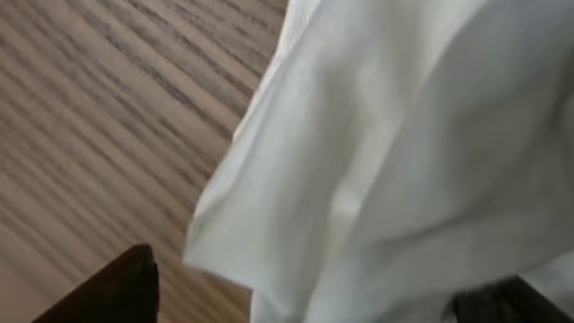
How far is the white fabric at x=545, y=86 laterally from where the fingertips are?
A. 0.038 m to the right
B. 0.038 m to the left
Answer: A
